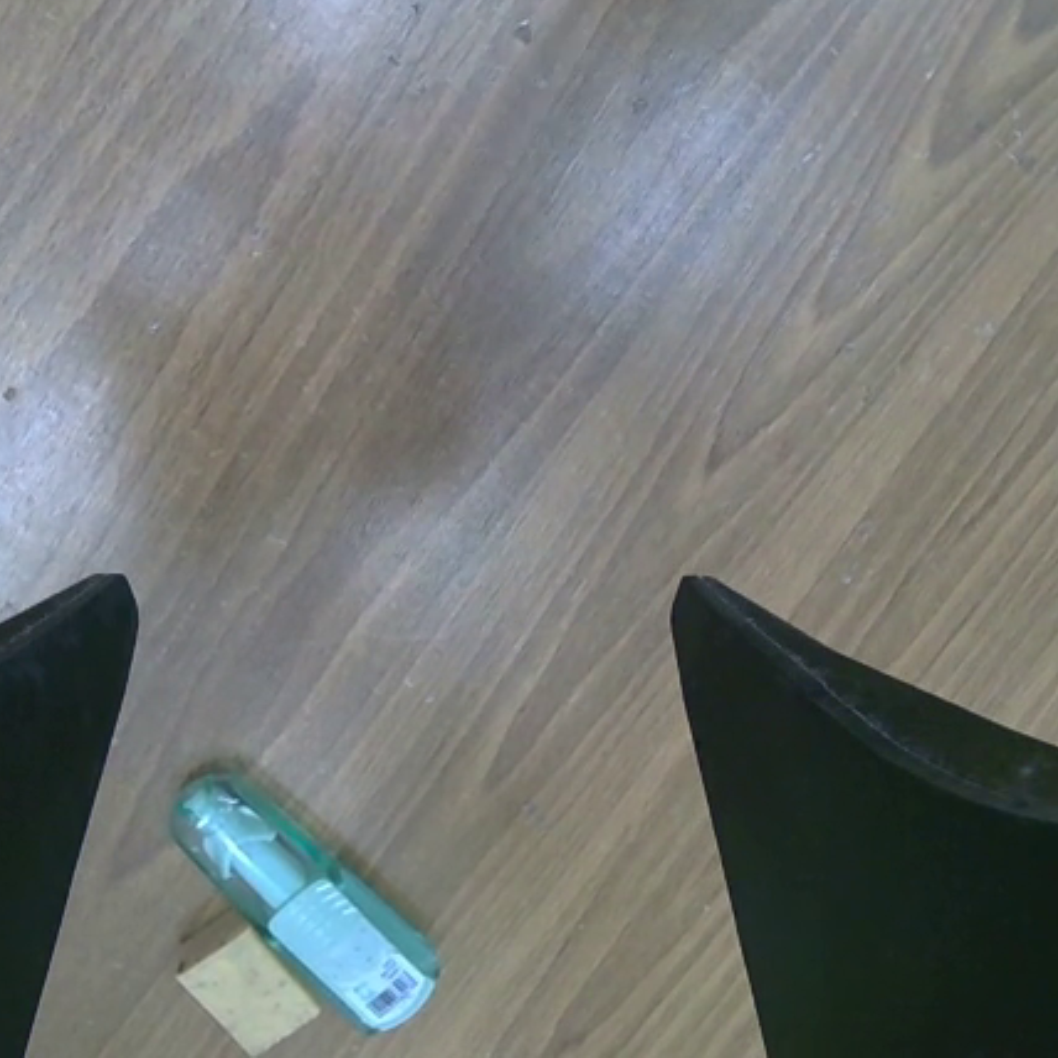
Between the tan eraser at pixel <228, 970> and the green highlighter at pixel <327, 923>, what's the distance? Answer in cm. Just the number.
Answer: 2.7
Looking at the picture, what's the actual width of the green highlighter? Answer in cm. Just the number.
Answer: 2.5
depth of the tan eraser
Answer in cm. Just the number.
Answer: 23.6
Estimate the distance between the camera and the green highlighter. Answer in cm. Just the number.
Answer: 23.7
